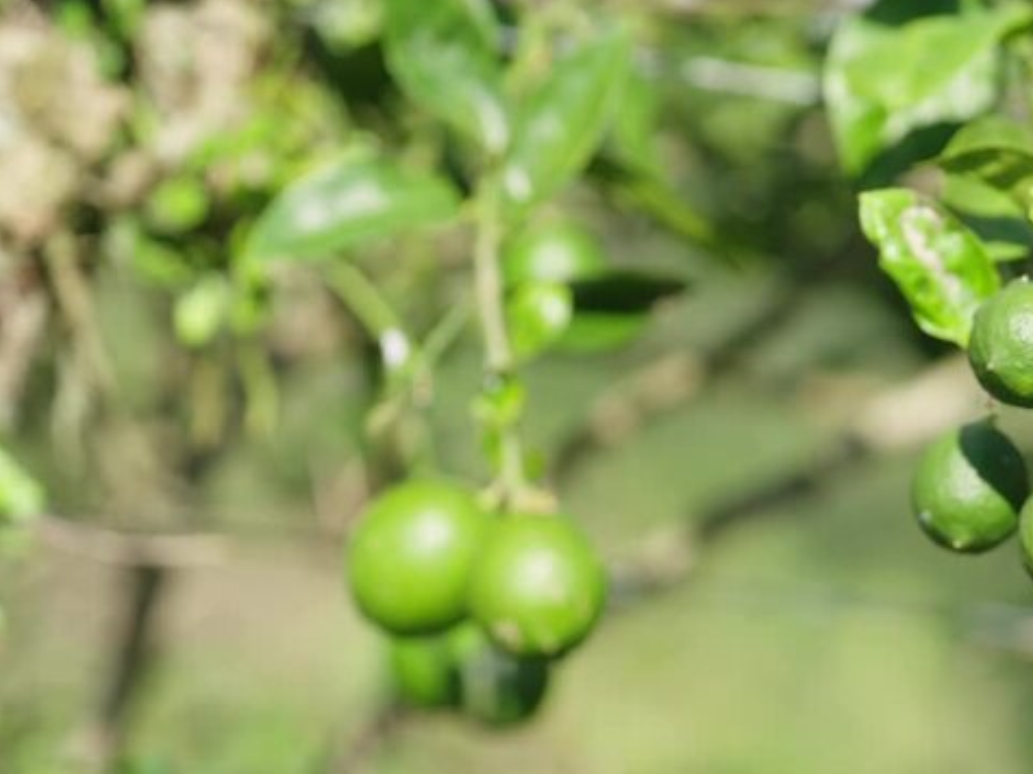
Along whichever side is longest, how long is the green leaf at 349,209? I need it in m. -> 0.064
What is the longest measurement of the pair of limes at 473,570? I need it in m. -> 0.077
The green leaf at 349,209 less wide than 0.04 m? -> Yes.
